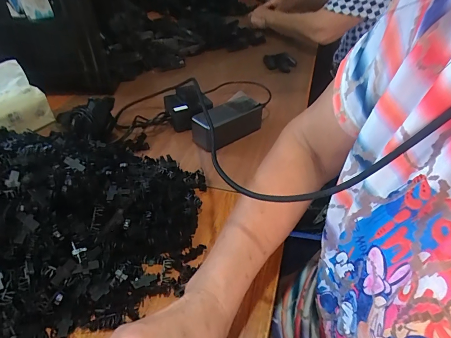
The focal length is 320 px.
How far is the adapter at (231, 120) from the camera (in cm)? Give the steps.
Endpoints: (192, 138), (262, 108)
True size ~ 13.6 cm
Size in pixels = sqrt((262 - 192)**2 + (138 - 108)**2) = 76 px
Distance = focal length * true size / size in pixels = 320 * 13.6 / 76 = 57.3 cm
